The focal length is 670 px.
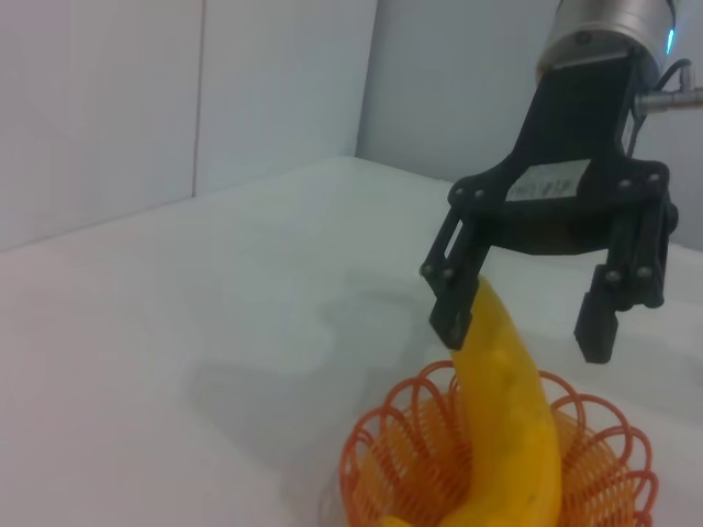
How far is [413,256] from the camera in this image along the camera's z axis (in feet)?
2.039

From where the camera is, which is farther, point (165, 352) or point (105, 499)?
point (165, 352)

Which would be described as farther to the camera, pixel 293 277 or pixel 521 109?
pixel 521 109

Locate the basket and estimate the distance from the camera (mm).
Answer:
[374,467], 297 mm

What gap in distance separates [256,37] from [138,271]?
0.954 feet

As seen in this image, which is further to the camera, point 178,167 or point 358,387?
point 178,167

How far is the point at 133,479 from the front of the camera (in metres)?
0.311

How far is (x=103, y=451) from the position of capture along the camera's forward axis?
0.325m

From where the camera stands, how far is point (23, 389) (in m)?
0.359

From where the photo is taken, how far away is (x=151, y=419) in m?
0.352

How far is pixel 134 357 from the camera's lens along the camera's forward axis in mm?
402

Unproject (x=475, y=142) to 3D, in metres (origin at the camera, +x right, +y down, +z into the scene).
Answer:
(0.172, -0.164, 0.883)

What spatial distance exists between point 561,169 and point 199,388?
0.228 meters

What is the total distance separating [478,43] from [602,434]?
0.628m

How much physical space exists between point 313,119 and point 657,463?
22.39 inches

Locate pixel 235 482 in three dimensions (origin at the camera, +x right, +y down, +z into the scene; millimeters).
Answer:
(-51, 102, 318)

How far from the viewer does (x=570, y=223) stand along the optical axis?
0.930 ft

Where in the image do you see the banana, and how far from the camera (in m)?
(512, 423), 0.293 m

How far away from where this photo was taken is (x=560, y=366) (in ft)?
1.543
